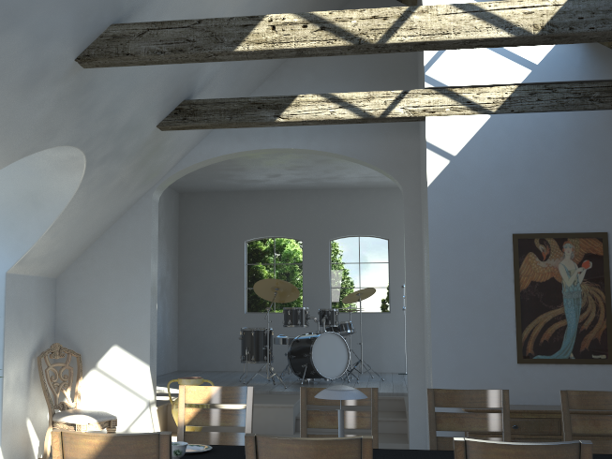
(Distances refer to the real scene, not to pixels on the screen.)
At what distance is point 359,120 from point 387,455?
3.68m

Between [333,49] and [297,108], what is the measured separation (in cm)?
198

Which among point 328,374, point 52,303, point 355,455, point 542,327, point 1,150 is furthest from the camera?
point 328,374

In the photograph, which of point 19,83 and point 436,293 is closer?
point 19,83

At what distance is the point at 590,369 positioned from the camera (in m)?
6.75

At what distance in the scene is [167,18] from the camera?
19.2ft

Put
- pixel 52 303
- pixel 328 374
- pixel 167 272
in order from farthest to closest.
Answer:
pixel 167 272, pixel 328 374, pixel 52 303

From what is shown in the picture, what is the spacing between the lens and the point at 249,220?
1367 centimetres

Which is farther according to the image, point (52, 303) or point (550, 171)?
point (52, 303)

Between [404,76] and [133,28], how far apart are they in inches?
148

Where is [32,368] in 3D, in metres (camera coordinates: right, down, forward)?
(-2.65, 1.35, 7.92)

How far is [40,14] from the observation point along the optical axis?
4671mm

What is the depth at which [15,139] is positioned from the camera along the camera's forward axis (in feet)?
18.3

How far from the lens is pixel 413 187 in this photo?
27.2 feet

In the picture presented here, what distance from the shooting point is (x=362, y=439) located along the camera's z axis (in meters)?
3.00

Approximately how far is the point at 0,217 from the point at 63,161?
1024 millimetres

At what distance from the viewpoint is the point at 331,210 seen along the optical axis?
1356 centimetres

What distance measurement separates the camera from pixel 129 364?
8.39m

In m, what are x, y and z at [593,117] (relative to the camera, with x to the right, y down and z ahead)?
(2.34, -0.92, 6.95)

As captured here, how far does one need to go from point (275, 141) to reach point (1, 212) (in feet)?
9.14

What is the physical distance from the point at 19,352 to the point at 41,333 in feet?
1.74

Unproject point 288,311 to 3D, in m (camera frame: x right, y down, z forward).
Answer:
(-0.24, 1.09, 11.13)

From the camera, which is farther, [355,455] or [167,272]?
[167,272]
